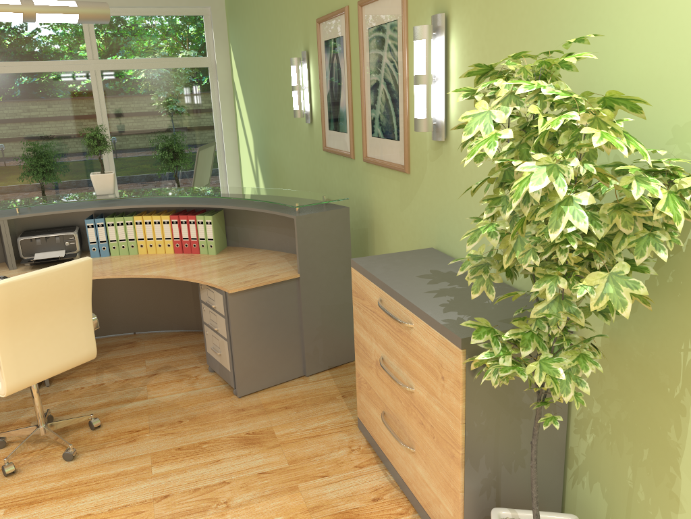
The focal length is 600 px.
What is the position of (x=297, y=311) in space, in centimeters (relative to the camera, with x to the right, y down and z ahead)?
(-31, 33, 380)

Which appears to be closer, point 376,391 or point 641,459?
point 641,459

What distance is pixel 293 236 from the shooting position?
4.16 meters

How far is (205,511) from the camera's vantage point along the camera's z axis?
270cm

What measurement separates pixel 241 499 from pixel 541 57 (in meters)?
2.28

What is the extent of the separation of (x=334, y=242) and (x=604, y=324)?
6.72 ft

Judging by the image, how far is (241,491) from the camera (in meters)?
2.83

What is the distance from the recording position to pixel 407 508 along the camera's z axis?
2.66 metres

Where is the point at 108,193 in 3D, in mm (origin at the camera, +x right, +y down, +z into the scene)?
(-1735, -483, 4391)

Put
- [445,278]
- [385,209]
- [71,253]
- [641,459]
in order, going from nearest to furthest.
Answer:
[641,459], [445,278], [385,209], [71,253]

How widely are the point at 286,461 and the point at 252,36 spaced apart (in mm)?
5365

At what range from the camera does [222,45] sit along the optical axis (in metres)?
8.56

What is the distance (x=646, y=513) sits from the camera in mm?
1977

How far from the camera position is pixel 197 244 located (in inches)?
169

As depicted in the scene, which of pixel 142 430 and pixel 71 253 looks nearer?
pixel 142 430

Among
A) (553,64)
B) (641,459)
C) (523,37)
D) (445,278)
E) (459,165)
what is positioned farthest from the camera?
(459,165)

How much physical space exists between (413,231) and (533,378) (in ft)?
5.79

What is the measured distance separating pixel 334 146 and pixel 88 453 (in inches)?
106

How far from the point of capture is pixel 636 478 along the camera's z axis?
200 centimetres

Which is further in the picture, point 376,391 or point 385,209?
point 385,209

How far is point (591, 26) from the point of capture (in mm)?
1931

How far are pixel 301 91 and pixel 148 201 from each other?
1.58 meters

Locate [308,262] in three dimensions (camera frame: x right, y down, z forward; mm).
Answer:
(-234, 19, 3745)
